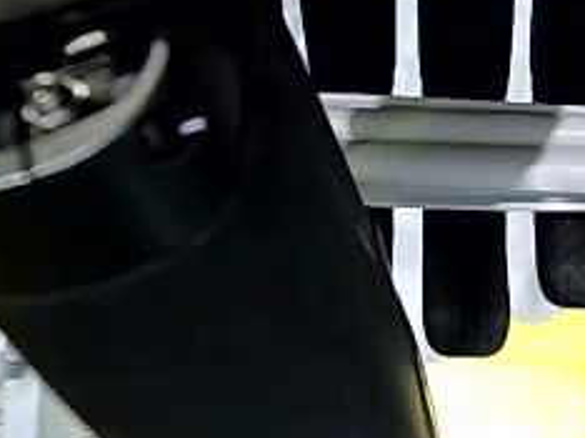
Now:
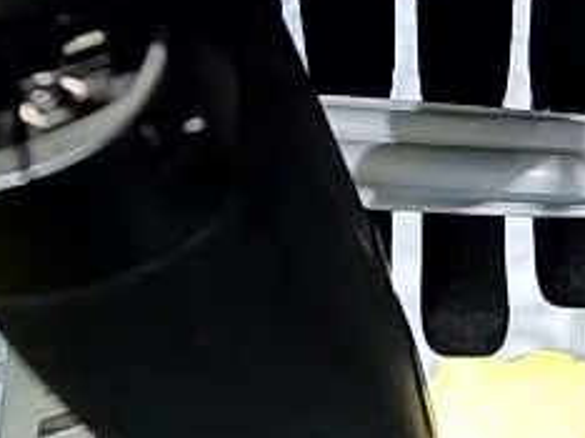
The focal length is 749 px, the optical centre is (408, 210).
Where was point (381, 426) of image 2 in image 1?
on the gripper
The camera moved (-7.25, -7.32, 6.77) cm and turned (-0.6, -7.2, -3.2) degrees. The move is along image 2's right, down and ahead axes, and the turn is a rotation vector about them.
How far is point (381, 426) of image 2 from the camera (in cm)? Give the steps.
Same point in image 1: it moves with the camera, so can't triangulate
Depth ≈ 8.9 cm
